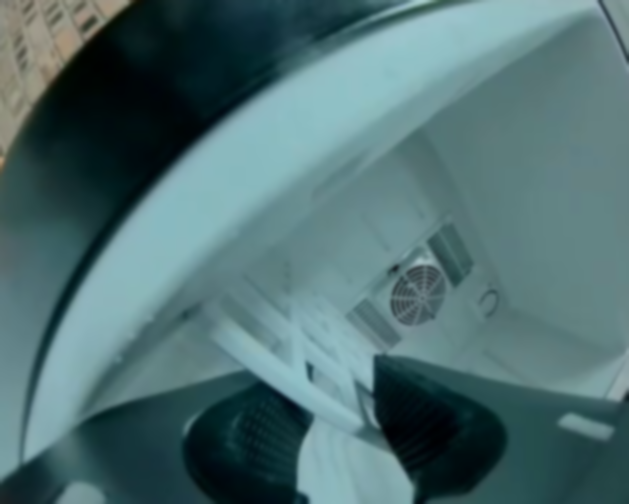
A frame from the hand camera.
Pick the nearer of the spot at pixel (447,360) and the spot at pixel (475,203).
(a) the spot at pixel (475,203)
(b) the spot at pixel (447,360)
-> a
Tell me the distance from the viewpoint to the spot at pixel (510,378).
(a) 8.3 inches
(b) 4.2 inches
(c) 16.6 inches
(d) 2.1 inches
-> a
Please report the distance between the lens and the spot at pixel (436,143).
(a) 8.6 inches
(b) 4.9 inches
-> a
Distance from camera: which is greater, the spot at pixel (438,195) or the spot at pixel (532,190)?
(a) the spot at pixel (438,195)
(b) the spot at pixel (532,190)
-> a
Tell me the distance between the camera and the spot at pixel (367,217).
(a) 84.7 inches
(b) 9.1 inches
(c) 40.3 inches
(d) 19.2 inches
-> b
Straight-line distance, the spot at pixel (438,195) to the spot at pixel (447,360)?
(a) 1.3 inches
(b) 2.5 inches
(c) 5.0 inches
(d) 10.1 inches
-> d
